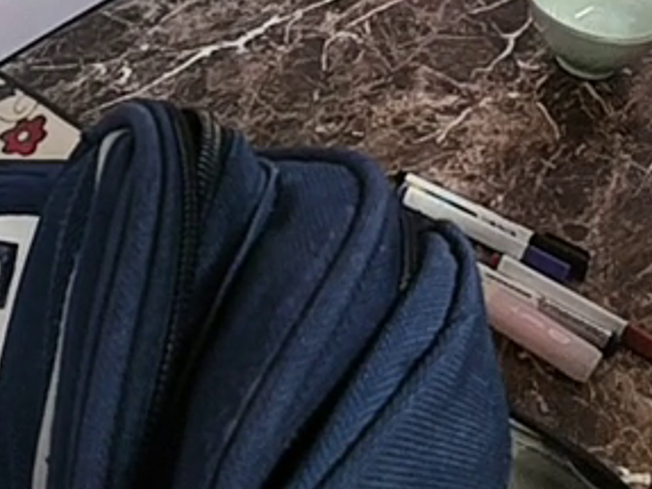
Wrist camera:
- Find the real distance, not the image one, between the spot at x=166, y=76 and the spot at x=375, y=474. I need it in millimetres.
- 552 millimetres
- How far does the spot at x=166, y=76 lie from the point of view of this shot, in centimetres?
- 60.4 centimetres
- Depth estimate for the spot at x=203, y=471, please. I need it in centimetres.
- 8.3 centimetres
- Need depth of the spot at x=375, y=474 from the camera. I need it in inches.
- 3.7 inches
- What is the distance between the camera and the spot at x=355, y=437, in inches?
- 3.6 inches
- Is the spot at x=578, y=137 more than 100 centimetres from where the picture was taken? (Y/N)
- N
